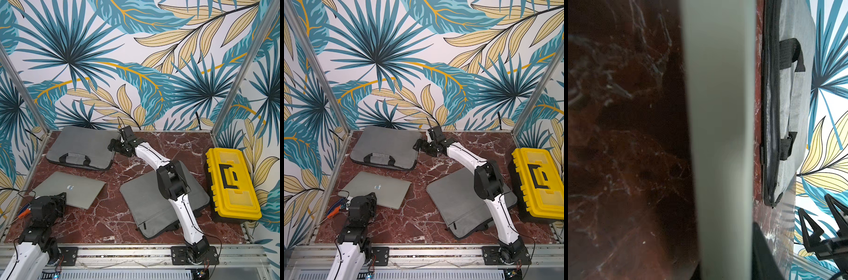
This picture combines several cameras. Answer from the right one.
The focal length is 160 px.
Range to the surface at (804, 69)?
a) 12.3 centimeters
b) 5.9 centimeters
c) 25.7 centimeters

c

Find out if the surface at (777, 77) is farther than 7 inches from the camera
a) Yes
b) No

a

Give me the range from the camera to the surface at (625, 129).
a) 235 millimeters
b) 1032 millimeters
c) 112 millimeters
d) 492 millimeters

c

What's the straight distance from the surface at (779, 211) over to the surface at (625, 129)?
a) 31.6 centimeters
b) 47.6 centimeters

b

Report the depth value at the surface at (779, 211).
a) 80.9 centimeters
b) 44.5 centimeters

b

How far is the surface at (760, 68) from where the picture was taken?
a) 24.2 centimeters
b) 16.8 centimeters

a

